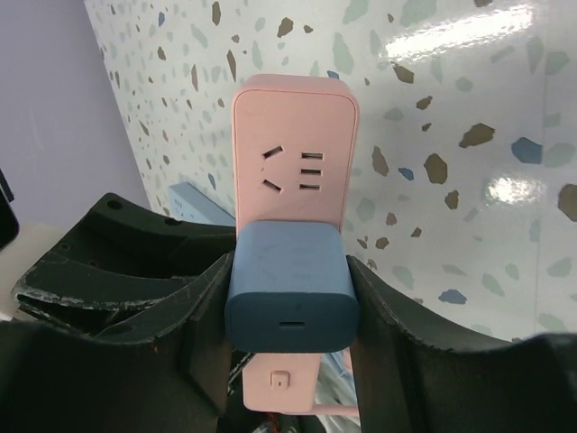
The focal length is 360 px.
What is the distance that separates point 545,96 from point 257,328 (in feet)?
0.542

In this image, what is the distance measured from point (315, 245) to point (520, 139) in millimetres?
127

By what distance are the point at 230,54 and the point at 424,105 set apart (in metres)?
0.194

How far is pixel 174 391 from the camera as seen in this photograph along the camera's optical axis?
0.223 ft

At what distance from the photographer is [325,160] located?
12.7 cm

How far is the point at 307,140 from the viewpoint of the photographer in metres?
0.123

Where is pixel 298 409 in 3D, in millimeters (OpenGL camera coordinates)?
(2, -115, -216)

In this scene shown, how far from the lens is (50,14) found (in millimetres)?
539

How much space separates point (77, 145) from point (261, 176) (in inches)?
23.04

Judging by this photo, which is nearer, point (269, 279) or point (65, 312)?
point (269, 279)

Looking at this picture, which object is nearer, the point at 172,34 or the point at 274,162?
the point at 274,162

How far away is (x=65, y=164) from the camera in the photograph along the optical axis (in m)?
0.578

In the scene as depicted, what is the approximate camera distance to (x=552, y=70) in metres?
0.157

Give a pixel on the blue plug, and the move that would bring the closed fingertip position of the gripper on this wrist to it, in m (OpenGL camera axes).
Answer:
(288, 265), offset (-0.001, 0.004, 0.032)

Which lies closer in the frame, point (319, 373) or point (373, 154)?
point (373, 154)

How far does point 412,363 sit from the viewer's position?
0.205ft

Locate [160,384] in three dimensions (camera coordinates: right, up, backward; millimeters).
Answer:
(-23, -28, -61)

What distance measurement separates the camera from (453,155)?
0.670 feet
